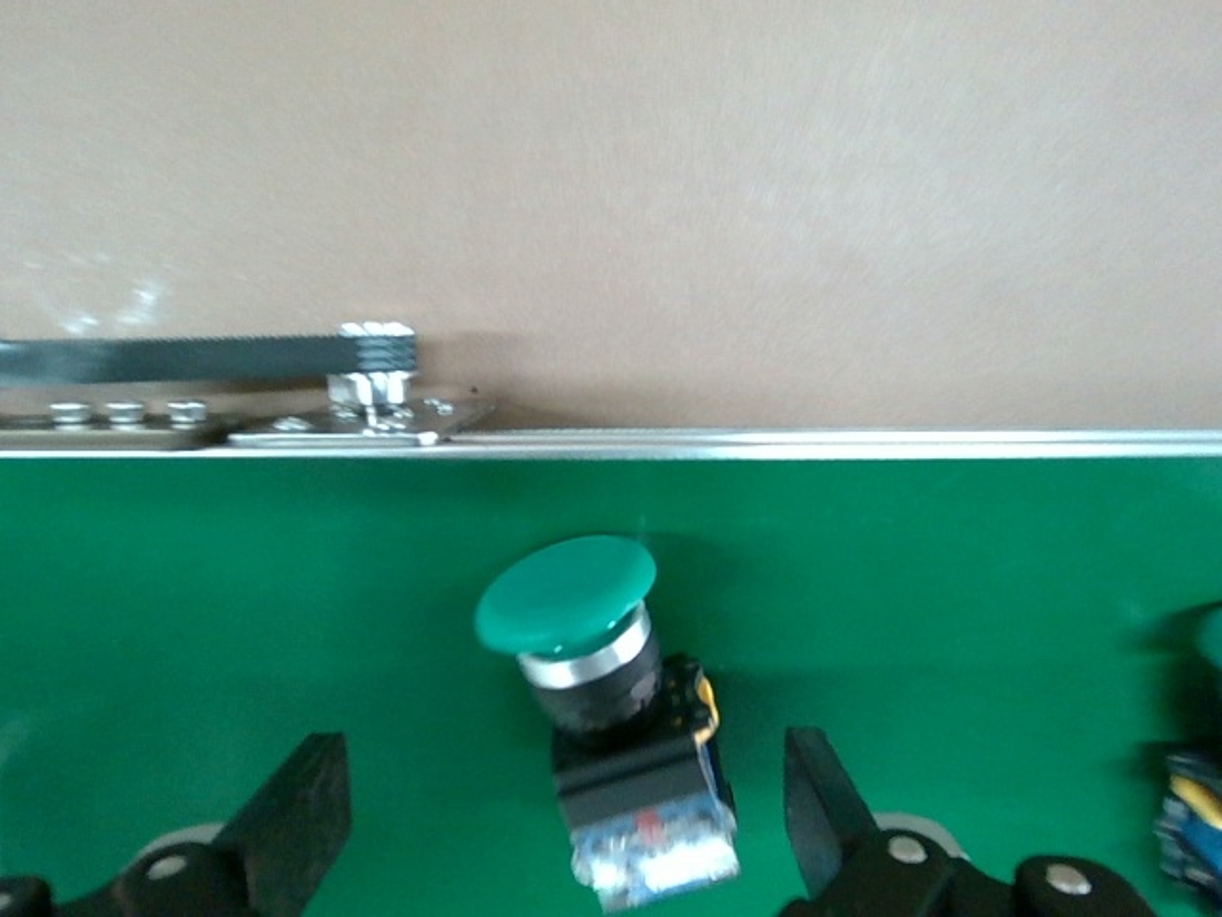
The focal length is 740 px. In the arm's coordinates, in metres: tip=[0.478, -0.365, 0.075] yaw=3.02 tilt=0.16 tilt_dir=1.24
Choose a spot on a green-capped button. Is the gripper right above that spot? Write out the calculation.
Green-capped button: at (602, 707)
Going straight down, the gripper lands at: (570, 746)
Offset right in the picture: about 0.008 m
Offset up in the picture: about 0.015 m
Picture right, in the arm's axes = (cos(yaw), sin(yaw)) = (cos(3.02), sin(3.02)) = (-0.993, 0.121)
Picture up, in the arm's axes = (-sin(yaw), cos(yaw)) = (-0.121, -0.993)
Move = offset right * picture right + offset up * picture up = 0.008 * (-0.993, 0.121) + 0.015 * (-0.121, -0.993) = (-0.010, -0.014) m
New position = tip + move = (0.478, -0.365) + (-0.010, -0.014) = (0.468, -0.379) m
Length of the move = sqrt((-0.010)^2 + (-0.014)^2) = 0.017 m
Lined up (within 0.02 m)? 0.017 < 0.02, so yes
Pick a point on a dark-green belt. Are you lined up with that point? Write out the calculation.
Dark-green belt: at (230, 612)
Going straight down, the gripper lands at: (570, 746)
Offset right in the picture: about -0.083 m
Offset up in the picture: about 0.025 m
Picture right, in the arm's axes = (cos(yaw), sin(yaw)) = (cos(3.02), sin(3.02)) = (-0.993, 0.121)
Picture up, in the arm's axes = (-sin(yaw), cos(yaw)) = (-0.121, -0.993)
Move = offset right * picture right + offset up * picture up = -0.083 * (-0.993, 0.121) + 0.025 * (-0.121, -0.993) = (0.079, -0.035) m
New position = tip + move = (0.478, -0.365) + (0.079, -0.035) = (0.557, -0.400) m
Length of the move = sqrt(0.079^2 + (-0.035)^2) = 0.086 m
Lined up (within 0.02 m)? 0.086 >= 0.02, so no
